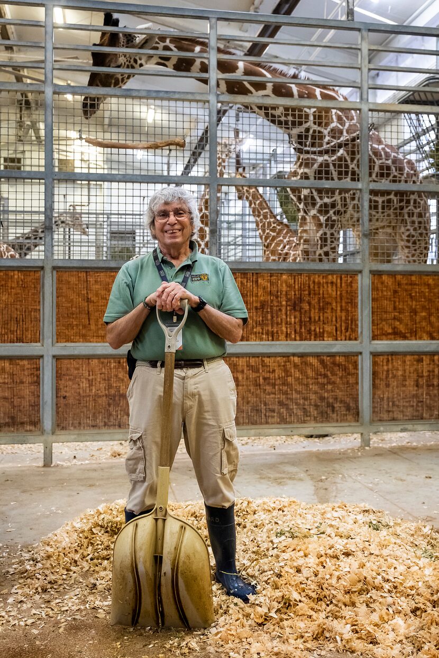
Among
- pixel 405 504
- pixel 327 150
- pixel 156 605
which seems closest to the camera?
pixel 156 605

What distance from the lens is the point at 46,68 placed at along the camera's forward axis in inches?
183

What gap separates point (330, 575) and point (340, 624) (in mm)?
303

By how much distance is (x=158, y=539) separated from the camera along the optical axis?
206cm

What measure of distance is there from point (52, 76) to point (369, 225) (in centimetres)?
349

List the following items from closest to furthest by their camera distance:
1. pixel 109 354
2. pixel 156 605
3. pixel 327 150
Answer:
pixel 156 605, pixel 109 354, pixel 327 150

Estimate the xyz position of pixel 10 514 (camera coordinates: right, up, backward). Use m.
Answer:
(-1.33, -1.18, -3.52)

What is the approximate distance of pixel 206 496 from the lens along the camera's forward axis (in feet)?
7.82

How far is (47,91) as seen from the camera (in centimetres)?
468

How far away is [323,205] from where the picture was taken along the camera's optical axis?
19.2 ft

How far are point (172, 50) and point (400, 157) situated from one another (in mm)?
2920

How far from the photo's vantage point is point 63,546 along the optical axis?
289 centimetres

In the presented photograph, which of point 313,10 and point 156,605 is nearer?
point 156,605

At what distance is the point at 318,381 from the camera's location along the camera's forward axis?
5.09 metres

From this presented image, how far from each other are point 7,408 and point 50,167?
81.7 inches

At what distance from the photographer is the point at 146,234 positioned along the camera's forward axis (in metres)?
5.11

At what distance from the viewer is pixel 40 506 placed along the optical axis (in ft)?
12.1

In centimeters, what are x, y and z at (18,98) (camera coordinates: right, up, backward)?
(-170, 196, -468)

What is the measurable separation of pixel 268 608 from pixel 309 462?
8.52ft

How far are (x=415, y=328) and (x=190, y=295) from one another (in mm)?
3688

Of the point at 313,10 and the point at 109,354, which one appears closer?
the point at 109,354

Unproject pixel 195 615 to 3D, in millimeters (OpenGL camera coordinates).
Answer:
(-90, -1090, -2098)
